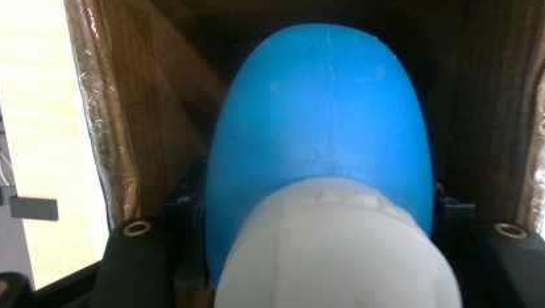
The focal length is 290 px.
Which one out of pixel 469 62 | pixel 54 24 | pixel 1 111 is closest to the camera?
pixel 469 62

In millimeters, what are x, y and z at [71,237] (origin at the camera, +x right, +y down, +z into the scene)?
(-195, 81, 277)

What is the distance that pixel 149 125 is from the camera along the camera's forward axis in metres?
0.082

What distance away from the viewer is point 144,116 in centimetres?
8.0

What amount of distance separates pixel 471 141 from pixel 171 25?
9.5 cm

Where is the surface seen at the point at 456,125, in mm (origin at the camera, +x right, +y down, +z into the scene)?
(56, -9, 86)

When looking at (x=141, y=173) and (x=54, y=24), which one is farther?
(x=54, y=24)

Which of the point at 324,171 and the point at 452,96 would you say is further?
the point at 452,96

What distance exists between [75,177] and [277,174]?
27.0 centimetres

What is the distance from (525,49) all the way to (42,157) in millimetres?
337

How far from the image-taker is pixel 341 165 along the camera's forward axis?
6.6 cm

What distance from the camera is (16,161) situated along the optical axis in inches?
10.51

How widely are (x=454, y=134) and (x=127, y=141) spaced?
0.090 meters

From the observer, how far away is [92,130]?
0.211ft

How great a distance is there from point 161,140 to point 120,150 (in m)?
0.012

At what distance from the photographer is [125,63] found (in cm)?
7.1

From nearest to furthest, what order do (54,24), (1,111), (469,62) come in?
(469,62)
(54,24)
(1,111)

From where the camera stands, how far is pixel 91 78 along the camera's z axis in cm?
6.2

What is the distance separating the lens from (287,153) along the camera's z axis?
0.066 metres

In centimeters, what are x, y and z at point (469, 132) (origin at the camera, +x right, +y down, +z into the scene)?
(5.8, -0.6, 8.3)

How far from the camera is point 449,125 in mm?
94

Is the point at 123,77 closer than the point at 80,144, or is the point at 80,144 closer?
the point at 123,77

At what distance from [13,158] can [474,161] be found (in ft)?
1.155
